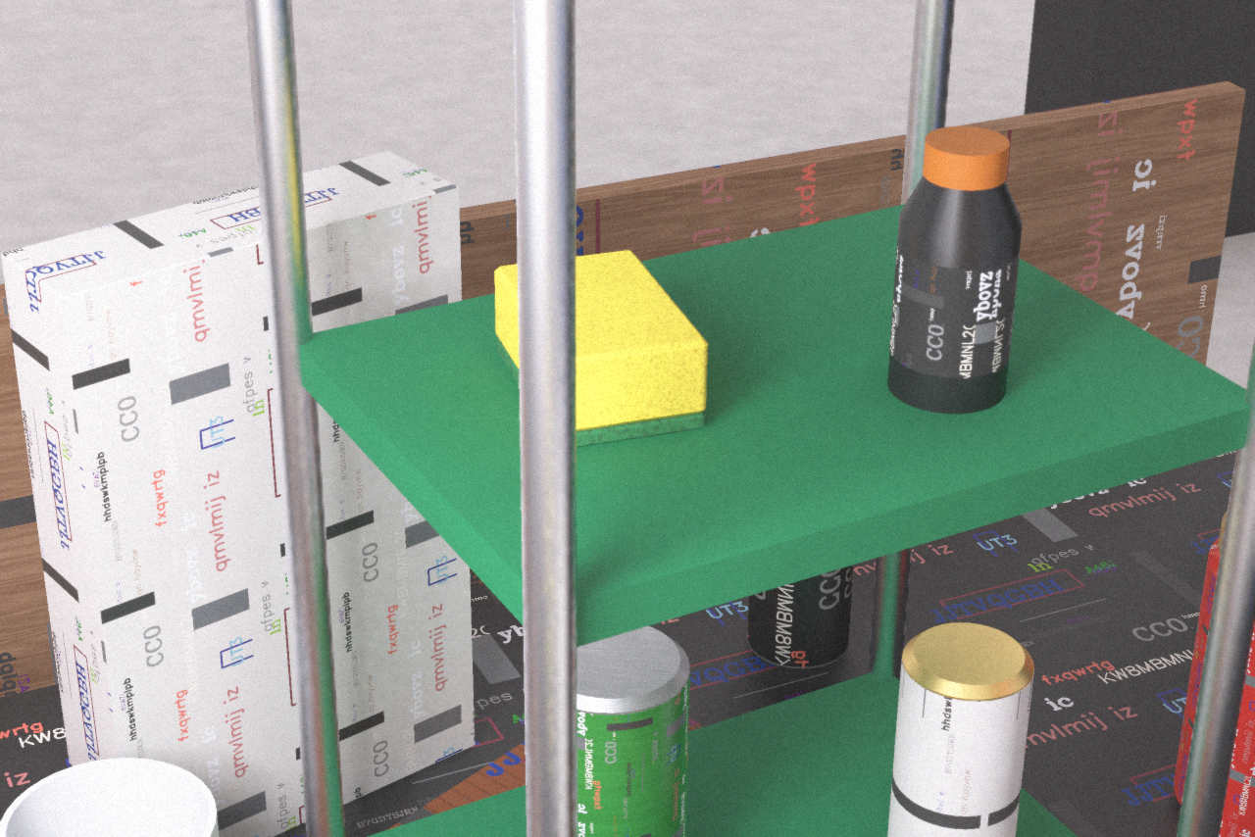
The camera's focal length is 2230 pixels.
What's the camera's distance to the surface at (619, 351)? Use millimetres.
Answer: approximately 787 mm
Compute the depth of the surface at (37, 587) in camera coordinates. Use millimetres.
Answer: approximately 1310 mm
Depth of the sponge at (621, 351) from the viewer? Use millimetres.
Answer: approximately 787 mm
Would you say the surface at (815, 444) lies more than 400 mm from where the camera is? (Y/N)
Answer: Y
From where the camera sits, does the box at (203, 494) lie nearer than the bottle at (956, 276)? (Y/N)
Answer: N
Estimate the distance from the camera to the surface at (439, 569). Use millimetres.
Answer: approximately 1034 mm
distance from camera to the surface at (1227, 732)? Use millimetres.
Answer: approximately 896 mm
